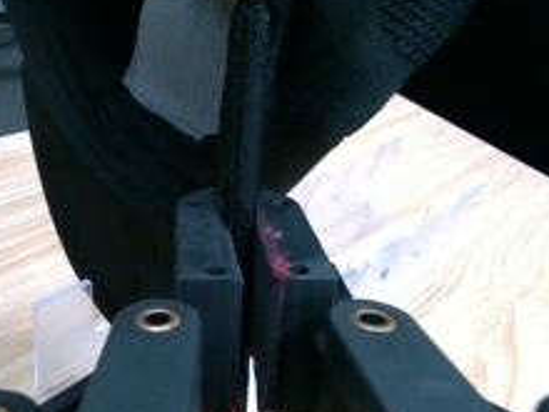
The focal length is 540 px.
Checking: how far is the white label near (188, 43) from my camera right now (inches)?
4.9 inches
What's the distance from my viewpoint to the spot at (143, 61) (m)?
0.137 meters
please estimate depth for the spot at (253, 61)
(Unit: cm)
9.0 centimeters
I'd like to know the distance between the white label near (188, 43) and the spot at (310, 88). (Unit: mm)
39 millimeters
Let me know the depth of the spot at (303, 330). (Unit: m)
0.082 meters
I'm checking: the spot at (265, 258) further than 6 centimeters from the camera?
yes
